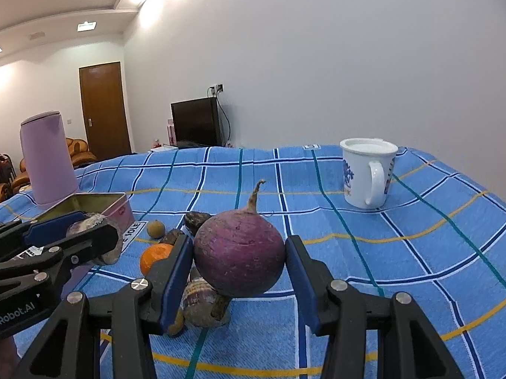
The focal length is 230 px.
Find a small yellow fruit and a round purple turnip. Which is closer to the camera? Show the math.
Small yellow fruit: pixel (155, 228), depth ≈ 29.4 cm
Round purple turnip: pixel (237, 248), depth ≈ 10.0 cm
Depths: 10.0 < 29.4
Answer: round purple turnip
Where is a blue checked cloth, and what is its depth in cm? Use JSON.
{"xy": [244, 367], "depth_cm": 12.2}
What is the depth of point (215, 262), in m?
0.100
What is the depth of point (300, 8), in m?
1.106
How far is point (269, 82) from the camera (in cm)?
150.0
